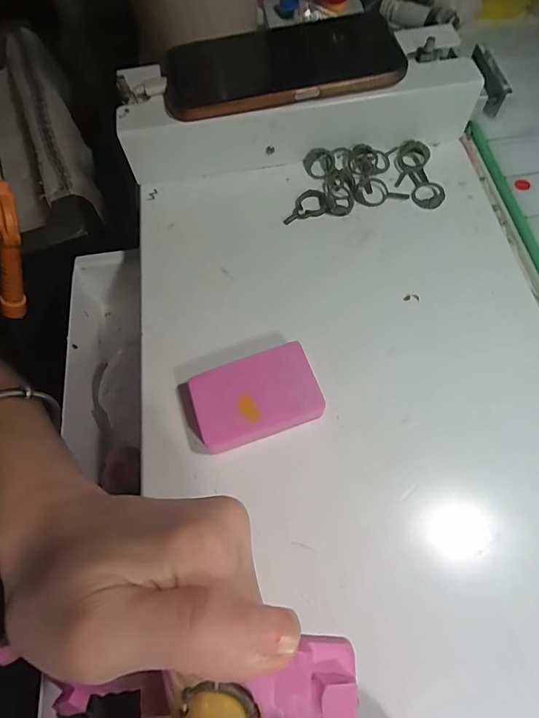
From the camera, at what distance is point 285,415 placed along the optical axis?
0.712 feet

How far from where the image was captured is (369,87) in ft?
0.92

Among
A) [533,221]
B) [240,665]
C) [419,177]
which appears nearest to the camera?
[240,665]

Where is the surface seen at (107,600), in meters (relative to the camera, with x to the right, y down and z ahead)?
(-0.043, 0.065, 0.110)

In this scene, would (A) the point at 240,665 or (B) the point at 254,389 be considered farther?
(B) the point at 254,389

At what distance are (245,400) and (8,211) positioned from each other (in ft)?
0.91

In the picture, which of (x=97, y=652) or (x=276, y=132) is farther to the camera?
(x=276, y=132)

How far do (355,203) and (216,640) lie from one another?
0.28m

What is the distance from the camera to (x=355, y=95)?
0.928 feet

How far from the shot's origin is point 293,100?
10.90 inches

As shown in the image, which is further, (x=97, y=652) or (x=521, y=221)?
(x=521, y=221)

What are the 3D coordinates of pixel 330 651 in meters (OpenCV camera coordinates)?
(0.017, 0.081, 0.115)

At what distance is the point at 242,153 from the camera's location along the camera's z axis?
30.5 centimetres

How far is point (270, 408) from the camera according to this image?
0.22m

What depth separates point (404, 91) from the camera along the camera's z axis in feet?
0.94

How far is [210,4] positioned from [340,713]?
52.2 centimetres

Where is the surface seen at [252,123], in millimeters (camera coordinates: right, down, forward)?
(-12, -163, 286)

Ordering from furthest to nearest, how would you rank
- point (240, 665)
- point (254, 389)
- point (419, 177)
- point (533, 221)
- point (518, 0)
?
point (518, 0), point (419, 177), point (533, 221), point (254, 389), point (240, 665)

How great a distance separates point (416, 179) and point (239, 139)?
0.438 feet

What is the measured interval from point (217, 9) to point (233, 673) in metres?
0.52

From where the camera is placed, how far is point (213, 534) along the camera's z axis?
123mm

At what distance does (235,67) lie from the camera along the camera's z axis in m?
0.32

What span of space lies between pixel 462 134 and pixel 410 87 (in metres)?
0.06
